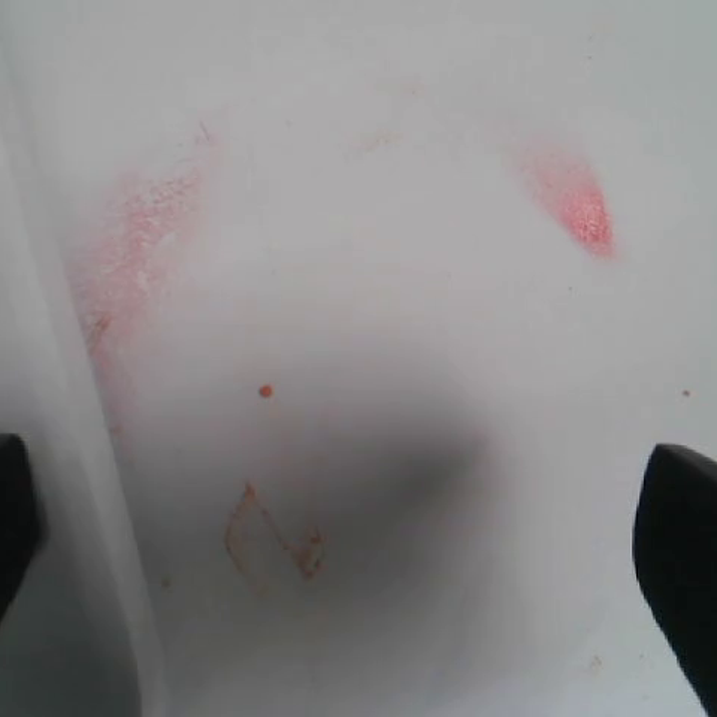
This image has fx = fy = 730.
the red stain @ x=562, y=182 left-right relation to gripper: Right
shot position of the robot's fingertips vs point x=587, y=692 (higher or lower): Higher
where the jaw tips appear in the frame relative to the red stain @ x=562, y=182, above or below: Below
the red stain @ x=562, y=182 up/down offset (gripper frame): 5 centimetres up
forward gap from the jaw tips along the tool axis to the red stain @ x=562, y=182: 7 centimetres
